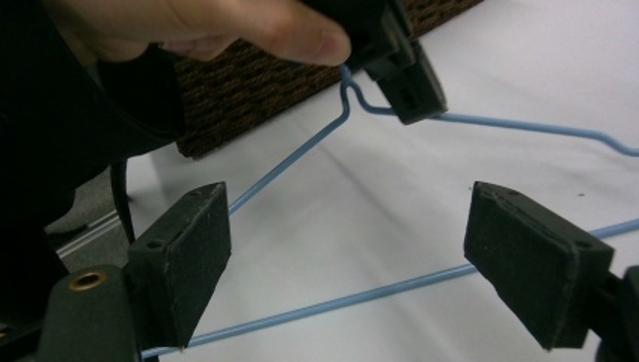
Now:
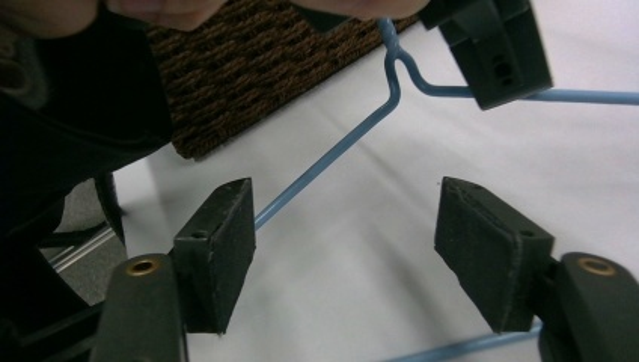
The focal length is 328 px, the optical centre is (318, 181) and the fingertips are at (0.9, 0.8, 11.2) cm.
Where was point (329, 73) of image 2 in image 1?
[308, 94]
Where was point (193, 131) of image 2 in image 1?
[194, 135]
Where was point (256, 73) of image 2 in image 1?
[249, 91]
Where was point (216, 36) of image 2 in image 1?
[219, 61]
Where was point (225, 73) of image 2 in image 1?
[224, 89]
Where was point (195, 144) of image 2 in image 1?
[194, 145]
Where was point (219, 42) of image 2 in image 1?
[221, 66]
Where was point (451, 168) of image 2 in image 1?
[395, 171]
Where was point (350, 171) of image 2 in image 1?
[316, 170]
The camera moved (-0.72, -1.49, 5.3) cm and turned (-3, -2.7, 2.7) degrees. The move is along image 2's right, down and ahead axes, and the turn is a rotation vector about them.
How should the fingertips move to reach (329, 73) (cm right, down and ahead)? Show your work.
In image 1: (308, 94)
Lens distortion: small
Corrected for the turn = (308, 94) rotated by (3, 2.7, -2.7) degrees = (319, 76)
Shift in x = 319 - 329 = -10 px
Pixels from centre = 319 - 318 = 1 px
Depth = (focal length × move right - pixels from centre × move ahead) / shift = (328 × (-0.72) - 1 × 5.3) / (-10) = (-236.16 - 5.3) / (-10) = -241.46 / (-10) = 24.1 cm
Right of the camera = (x - centre x) × depth / focal length = (329 - 318) × 24.1 / 328 = 0.8 cm
Down from the camera = (y - centre y) × depth / focal length = (73 - 181) × 24.1 / 328 = -7.9 cm
Offset = (right, down, depth) - fingertips = (0.8, -7.9, 24.1) - (0.9, 0.8, 11.2) = (-0.1, -8.7, 12.9) cm
Would the fingertips close on that exact spot? no
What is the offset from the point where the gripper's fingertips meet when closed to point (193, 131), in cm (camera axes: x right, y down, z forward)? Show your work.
In image 1: (194, 135)
Lens distortion: small
Corrected for the turn = (194, 135) rotated by (3, 2.7, -2.7) degrees = (208, 124)
Shift in x = 208 - 193 = 15 px
Pixels from centre = 208 - 318 = -110 px
Depth = (focal length × move right - pixels from centre × move ahead) / shift = (328 × (-0.72) - (-110) × 5.3) / 15 = (-236.16 - (-583)) / 15 = 346.84 / 15 = 23.1 cm
Right of the camera = (x - centre x) × depth / focal length = (193 - 318) × 23.1 / 328 = -8.8 cm
Down from the camera = (y - centre y) × depth / focal length = (131 - 181) × 23.1 / 328 = -3.5 cm
Offset = (right, down, depth) - fingertips = (-8.8, -3.5, 23.1) - (0.9, 0.8, 11.2) = (-9.7, -4.3, 11.9) cm
Would the fingertips close on that exact spot? no
